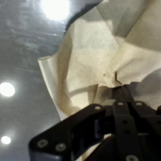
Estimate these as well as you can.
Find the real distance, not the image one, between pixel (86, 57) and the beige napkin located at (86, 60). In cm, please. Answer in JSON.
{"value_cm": 0.3}

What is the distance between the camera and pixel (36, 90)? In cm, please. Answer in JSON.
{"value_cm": 18.5}

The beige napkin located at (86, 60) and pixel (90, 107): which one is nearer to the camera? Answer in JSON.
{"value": "pixel (90, 107)"}

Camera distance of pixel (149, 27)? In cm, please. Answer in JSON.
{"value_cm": 14.0}

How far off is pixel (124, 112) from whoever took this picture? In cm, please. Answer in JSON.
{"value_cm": 11.2}

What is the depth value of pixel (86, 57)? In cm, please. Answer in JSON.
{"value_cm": 15.7}

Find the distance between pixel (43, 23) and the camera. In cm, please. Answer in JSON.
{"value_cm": 15.4}

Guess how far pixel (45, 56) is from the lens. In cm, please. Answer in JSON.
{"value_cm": 16.7}

